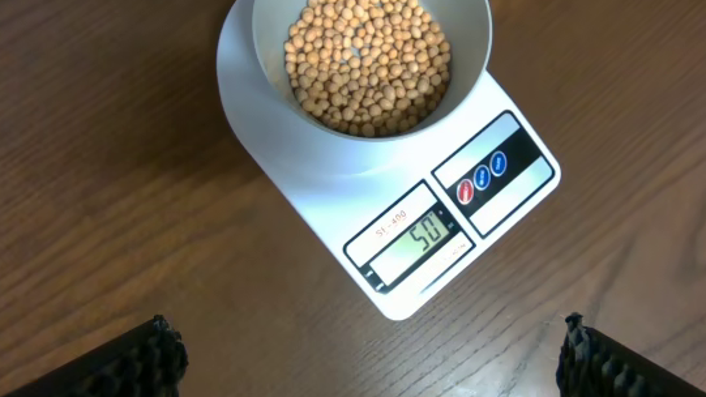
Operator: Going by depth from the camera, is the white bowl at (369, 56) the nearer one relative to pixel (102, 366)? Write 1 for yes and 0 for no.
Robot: 0
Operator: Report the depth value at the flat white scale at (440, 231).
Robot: 26.5 cm.
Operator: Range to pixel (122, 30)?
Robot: 29.3 cm.
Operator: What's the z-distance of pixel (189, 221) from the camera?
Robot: 28.0 cm.
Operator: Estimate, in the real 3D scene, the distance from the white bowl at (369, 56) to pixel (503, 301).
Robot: 17.9 cm.
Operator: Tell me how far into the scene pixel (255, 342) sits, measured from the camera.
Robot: 27.3 cm.
